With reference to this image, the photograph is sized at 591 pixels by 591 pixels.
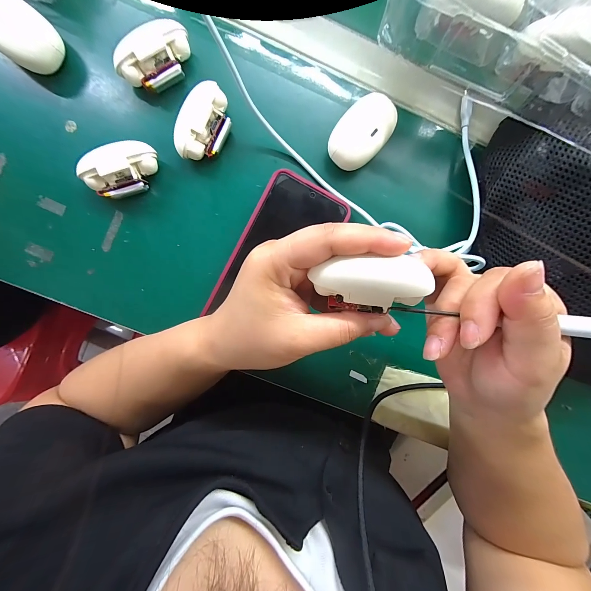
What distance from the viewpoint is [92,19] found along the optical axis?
0.770 ft

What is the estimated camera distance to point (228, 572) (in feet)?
0.475

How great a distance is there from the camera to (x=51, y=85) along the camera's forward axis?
232 mm

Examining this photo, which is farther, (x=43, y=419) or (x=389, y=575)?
(x=43, y=419)

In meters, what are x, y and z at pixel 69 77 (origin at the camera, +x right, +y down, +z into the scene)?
(-0.204, -0.196, 0.235)

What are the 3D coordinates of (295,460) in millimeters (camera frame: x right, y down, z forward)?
(0, 131, 208)

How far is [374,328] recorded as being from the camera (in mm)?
155

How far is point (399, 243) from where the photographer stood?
132 mm

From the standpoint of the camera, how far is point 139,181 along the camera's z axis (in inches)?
9.02

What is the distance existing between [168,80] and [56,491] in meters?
0.305

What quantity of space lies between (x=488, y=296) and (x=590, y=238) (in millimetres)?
146

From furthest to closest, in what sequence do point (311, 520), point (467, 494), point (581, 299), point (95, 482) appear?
point (467, 494) > point (581, 299) > point (311, 520) > point (95, 482)

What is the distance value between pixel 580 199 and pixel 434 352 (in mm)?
178

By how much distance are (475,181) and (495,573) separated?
0.338 metres

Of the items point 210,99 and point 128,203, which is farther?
point 128,203

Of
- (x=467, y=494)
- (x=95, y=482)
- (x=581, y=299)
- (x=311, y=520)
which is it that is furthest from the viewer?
(x=467, y=494)

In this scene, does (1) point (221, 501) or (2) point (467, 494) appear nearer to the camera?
(1) point (221, 501)

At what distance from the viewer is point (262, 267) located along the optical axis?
141mm

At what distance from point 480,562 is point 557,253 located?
0.280 meters

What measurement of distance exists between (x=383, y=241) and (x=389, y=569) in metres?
0.207

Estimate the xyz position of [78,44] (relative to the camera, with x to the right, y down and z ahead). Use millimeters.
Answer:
(-195, -225, 234)

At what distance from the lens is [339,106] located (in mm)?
249

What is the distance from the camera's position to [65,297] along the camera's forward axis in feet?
0.817
